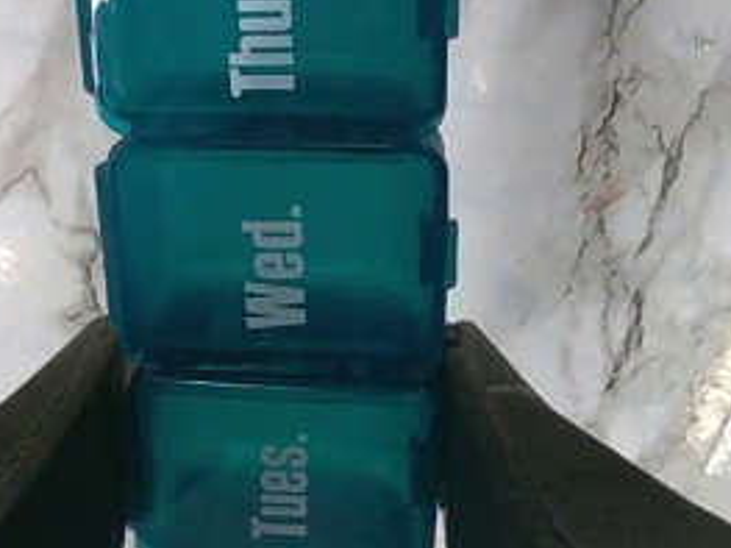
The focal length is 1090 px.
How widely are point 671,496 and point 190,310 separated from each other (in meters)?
0.060

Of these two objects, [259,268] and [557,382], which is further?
[557,382]

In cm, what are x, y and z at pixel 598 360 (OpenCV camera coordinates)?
(6.6, 2.4, 31.0)

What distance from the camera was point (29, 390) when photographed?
113 mm

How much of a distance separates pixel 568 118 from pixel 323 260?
192mm

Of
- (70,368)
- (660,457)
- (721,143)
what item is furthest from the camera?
(660,457)

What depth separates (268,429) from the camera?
0.131 meters

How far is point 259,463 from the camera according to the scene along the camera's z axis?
133mm

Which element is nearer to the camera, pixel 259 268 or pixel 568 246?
pixel 259 268

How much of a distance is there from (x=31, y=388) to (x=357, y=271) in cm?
3.7

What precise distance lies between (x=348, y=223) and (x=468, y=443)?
1.05 inches

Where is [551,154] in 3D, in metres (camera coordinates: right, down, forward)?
(0.051, -0.033, 0.301)

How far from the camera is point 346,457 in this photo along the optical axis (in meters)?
0.132

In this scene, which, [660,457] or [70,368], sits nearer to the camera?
[70,368]

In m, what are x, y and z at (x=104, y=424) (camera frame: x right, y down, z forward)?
(-0.029, 0.016, 0.121)

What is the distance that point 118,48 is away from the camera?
0.370 feet

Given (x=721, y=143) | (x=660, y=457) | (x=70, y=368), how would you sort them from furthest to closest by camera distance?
(x=660, y=457)
(x=721, y=143)
(x=70, y=368)

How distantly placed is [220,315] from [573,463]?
1.87 inches

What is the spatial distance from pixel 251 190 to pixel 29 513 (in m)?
0.041

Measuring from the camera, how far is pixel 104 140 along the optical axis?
0.325 m

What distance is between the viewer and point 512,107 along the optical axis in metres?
0.300

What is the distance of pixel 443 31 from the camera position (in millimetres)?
110

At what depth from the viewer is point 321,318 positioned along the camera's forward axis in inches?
4.89
